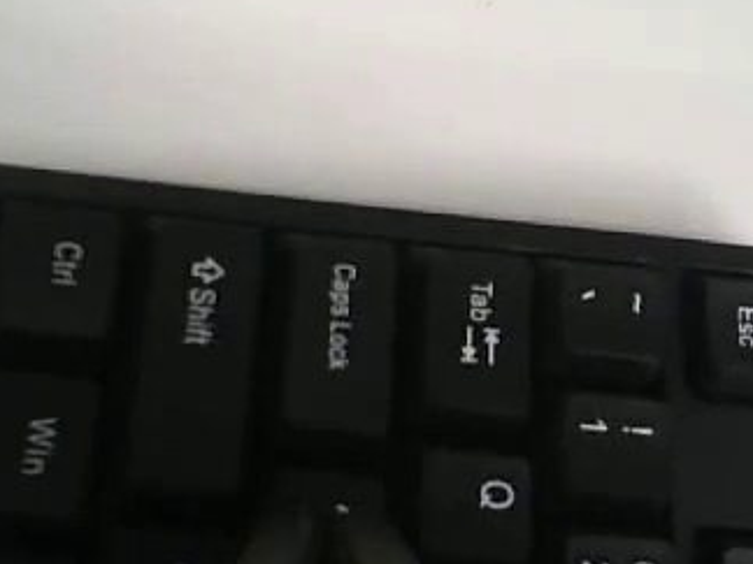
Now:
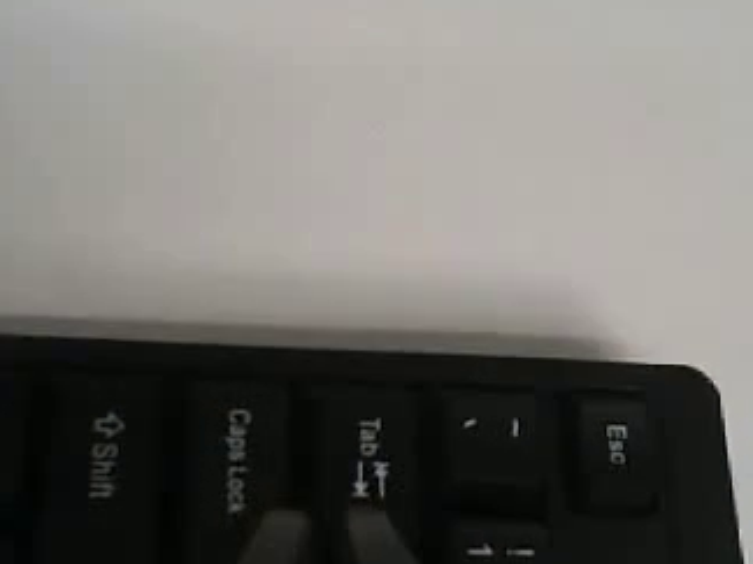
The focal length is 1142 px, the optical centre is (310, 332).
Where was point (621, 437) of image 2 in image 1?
[752, 320]
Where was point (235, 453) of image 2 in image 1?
[338, 308]
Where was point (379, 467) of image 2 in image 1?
[490, 334]
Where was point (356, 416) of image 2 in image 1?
[468, 280]
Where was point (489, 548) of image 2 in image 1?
[603, 424]
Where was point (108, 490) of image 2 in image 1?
[203, 337]
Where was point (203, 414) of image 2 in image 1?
[305, 266]
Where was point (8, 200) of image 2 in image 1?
[103, 50]
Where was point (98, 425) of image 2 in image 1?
[196, 270]
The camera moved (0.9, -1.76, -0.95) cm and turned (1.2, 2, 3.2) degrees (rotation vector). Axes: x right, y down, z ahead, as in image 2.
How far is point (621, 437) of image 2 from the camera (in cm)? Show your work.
Match in image 1: (752, 320)
Lens distortion: small
Without the rotation = (752, 320) rotated by (-1.2, -2, -3.2) degrees = (706, 321)
Disparity in y = 321 − 437 = -116 px
Pixels from centre = 321 − 332 = -11 px
Depth = (focal length × move down − pixels from centre × move ahead) / disparity = (1142 × (-1.76) − (-11) × (-0.95)) / (-116) = (-2009.92 − 10.45) / (-116) = -2020.37 / (-116) = 17.4 cm
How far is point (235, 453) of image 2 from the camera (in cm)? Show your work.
Match in image 1: (338, 308)
Lens distortion: small
Without the rotation = (338, 308) rotated by (-1.2, -2, -3.2) degrees = (297, 332)
Disparity in y = 332 − 453 = -121 px
Pixels from centre = 332 − 332 = 0 px
Depth = (focal length × move down − pixels from centre × move ahead) / disparity = (1142 × (-1.76) − 0 × (-0.95)) / (-121) = (-2009.92 − 0) / (-121) = -2009.92 / (-121) = 16.6 cm
